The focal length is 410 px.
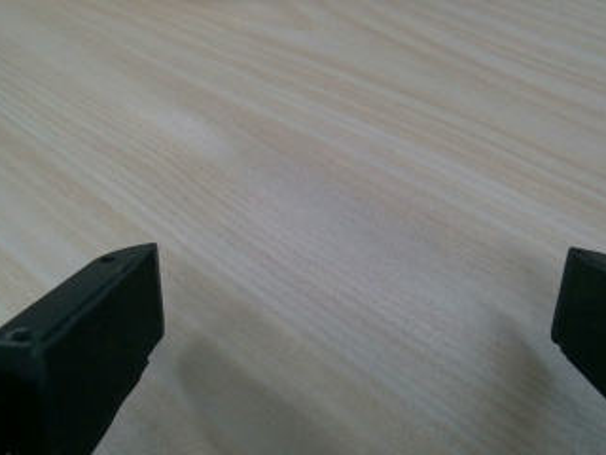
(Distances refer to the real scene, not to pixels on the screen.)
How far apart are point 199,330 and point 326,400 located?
0.04 m

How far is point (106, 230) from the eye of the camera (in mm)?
124

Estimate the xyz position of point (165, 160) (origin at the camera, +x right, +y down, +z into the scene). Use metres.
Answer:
(-0.045, -0.022, 0.136)

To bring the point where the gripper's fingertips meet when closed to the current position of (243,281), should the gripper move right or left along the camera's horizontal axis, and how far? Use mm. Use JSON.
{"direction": "left", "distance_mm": 29}

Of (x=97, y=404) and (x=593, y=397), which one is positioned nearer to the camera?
(x=97, y=404)

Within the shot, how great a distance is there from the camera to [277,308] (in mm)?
110

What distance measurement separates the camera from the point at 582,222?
0.12 m

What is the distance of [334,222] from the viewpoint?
122mm

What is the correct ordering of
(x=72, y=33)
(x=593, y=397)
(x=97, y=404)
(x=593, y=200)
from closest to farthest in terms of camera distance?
(x=97, y=404)
(x=593, y=397)
(x=593, y=200)
(x=72, y=33)

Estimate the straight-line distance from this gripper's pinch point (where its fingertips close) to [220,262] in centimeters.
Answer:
3.6

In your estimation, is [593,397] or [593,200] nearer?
[593,397]

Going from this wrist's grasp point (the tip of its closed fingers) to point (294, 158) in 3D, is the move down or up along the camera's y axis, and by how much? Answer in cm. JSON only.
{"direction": "up", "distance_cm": 2.9}

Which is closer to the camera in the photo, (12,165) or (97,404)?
(97,404)

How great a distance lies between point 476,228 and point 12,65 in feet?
0.59

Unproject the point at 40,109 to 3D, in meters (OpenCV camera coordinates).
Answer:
(-0.094, -0.042, 0.149)

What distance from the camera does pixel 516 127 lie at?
5.40 inches

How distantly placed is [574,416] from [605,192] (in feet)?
0.23

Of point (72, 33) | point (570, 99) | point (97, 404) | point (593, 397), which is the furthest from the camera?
point (72, 33)

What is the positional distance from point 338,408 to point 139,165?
9.6 centimetres

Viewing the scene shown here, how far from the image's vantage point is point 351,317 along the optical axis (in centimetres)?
10.8

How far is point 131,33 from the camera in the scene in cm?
16.7

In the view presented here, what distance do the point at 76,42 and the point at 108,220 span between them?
0.09 m

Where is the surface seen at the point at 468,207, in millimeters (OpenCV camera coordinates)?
(50, -6, 123)

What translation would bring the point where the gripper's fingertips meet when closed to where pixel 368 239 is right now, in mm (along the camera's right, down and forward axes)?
(7, -3, 7)

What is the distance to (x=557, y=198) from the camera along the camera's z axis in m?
0.12

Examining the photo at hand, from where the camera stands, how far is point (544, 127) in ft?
0.45

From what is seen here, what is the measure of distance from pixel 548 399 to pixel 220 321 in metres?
0.08
